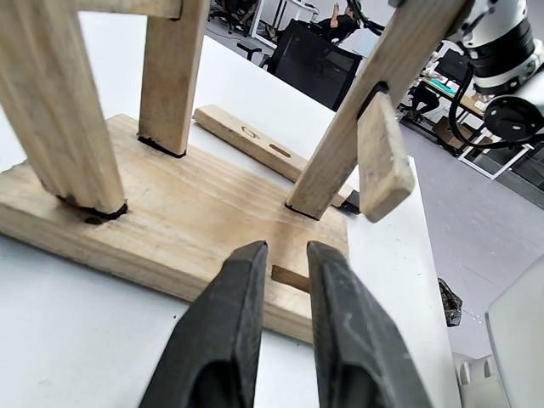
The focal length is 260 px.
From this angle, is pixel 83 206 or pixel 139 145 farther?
pixel 139 145

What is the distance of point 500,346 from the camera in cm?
18.5

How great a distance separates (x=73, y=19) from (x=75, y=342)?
0.476 feet

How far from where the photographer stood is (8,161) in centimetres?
18.3

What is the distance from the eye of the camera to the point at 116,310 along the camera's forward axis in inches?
5.89

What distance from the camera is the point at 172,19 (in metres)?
0.18

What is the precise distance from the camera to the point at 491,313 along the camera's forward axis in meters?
0.21

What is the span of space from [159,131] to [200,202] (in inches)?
3.07

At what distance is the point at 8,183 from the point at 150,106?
11.0 cm

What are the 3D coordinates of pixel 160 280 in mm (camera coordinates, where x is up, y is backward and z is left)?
(-35, -161, 76)

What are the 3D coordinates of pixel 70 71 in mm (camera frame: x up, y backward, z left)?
(59, -99, 82)

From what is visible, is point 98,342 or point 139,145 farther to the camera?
point 139,145

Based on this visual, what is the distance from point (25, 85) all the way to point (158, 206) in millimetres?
93

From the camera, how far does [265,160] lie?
0.32 m

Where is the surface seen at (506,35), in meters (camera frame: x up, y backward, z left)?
(0.195, -0.258, -0.230)

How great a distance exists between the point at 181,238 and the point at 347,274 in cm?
13.2

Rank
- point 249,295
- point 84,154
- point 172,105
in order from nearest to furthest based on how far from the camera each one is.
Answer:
point 249,295 < point 84,154 < point 172,105

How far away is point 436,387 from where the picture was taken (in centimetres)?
20.5

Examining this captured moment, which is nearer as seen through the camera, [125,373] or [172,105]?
[125,373]

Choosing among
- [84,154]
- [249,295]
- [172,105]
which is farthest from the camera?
[172,105]

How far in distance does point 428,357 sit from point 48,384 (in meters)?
0.26

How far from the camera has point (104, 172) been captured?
0.440 ft

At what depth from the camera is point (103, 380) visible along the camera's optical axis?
12.8 centimetres
